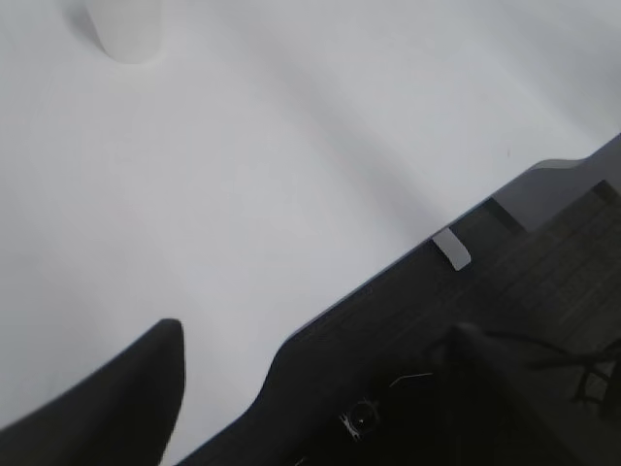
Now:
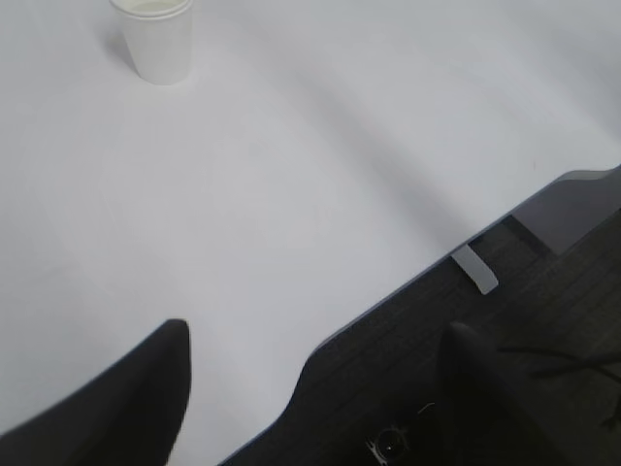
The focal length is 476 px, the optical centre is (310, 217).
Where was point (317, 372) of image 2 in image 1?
[293, 346]
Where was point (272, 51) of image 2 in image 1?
[247, 30]
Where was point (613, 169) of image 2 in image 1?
[586, 158]
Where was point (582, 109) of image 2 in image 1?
[558, 97]
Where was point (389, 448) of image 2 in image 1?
[361, 420]
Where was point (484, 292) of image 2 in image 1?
[457, 268]
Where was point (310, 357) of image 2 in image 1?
[283, 345]
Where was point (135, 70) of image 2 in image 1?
[102, 47]
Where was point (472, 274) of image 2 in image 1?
[446, 250]
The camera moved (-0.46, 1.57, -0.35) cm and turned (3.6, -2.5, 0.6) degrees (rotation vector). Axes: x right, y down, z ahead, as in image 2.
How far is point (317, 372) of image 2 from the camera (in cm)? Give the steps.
Match in image 1: (293, 346)
Lens distortion: small
Without the rotation = (293, 346) rotated by (-3.6, 2.5, -0.6) degrees = (315, 379)
Shift in y = 379 - 372 = 7 px, too small to triangulate
Estimated depth: about 112.5 cm
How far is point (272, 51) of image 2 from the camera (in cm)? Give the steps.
Match in image 1: (247, 30)
Lens distortion: small
Without the rotation = (247, 30) rotated by (-3.6, 2.5, -0.6) degrees = (267, 65)
Shift in y = 65 - 51 = 14 px
Pixels from centre = 65 - 217 = -152 px
Depth = (focal length * move down - pixels from centre * move ahead) / shift = (476 * 1.57 - (-152) * (-0.35)) / 14 = (747.32 - 53.2) / 14 = 694.12 / 14 = 49.6 cm
